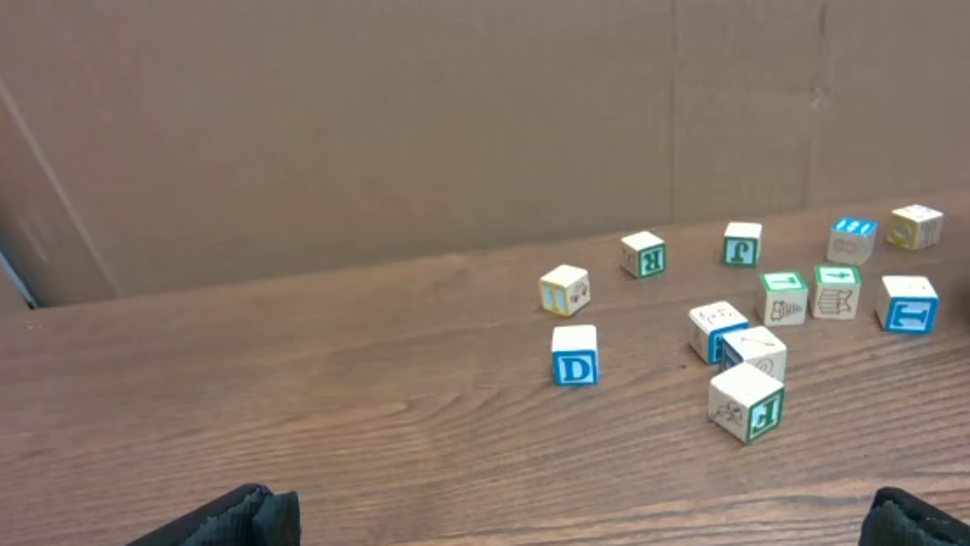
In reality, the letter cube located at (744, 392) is 4.7 cm wide.
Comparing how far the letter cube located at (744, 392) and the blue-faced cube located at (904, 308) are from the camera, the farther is the blue-faced cube.
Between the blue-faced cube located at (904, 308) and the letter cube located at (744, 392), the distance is 16.6 cm.
